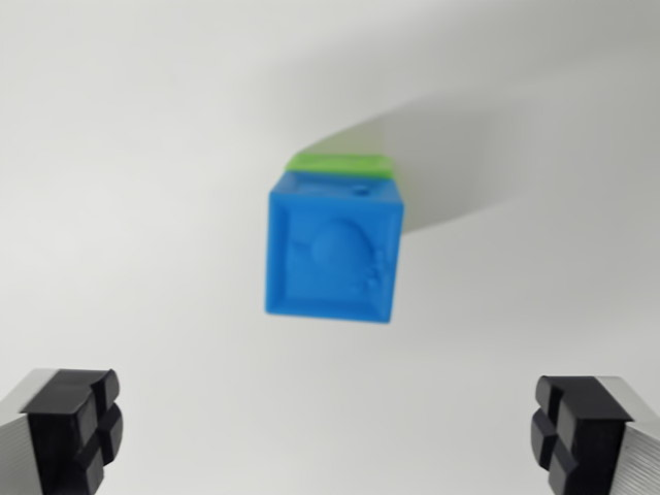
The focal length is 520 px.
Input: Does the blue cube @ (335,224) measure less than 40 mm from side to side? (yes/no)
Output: No
